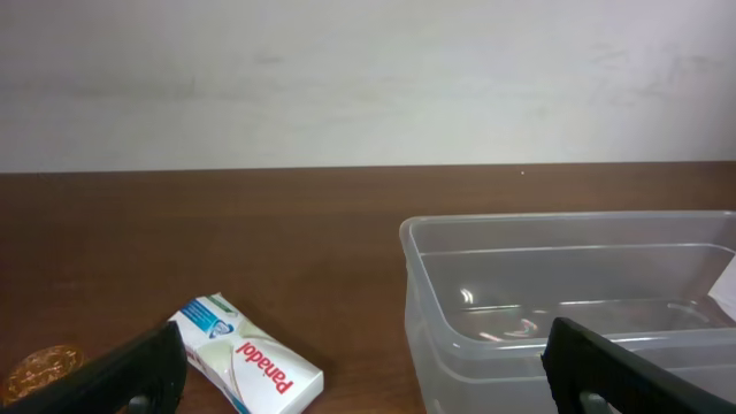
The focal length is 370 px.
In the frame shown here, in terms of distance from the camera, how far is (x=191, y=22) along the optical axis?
0.495 metres

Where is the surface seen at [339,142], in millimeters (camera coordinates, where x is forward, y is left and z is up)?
(606, 48, 107)

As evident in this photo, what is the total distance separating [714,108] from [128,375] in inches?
37.31

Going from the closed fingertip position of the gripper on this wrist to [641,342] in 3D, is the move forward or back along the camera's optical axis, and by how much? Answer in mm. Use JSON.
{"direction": "forward", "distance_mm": 107}

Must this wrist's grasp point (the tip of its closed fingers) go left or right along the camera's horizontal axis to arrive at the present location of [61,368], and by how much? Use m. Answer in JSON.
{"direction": "left", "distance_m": 0.183}

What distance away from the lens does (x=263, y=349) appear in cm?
25.5

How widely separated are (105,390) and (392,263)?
1.143 feet

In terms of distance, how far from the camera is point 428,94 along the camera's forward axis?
59.3 cm

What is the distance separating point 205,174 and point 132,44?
0.644 ft

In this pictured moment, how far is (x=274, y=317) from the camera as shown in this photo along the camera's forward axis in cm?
32.9

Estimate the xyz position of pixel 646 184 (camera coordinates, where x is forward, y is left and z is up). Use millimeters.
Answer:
(638, -479, 40)

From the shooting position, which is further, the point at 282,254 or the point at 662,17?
the point at 662,17

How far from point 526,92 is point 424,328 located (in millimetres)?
519

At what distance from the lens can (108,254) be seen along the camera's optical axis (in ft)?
1.286

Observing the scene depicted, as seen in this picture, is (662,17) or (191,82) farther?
(662,17)

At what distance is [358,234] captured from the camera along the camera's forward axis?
1.487ft

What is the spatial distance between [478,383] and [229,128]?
0.501 metres

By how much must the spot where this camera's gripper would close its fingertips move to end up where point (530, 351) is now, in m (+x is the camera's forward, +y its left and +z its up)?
(0.104, -0.087, -0.043)

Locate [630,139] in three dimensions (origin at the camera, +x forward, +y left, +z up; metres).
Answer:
(0.693, -0.490, 0.128)

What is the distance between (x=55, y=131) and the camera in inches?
20.96

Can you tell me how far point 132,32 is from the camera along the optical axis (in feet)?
1.611

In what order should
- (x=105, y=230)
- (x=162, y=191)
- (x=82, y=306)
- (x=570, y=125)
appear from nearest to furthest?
1. (x=82, y=306)
2. (x=105, y=230)
3. (x=162, y=191)
4. (x=570, y=125)

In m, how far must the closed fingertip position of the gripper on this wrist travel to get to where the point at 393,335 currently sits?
0.237

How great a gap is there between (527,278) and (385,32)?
396 mm

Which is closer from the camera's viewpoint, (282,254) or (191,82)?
(282,254)

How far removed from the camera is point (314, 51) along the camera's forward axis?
53.6cm

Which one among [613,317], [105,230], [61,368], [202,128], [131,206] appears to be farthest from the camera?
[202,128]
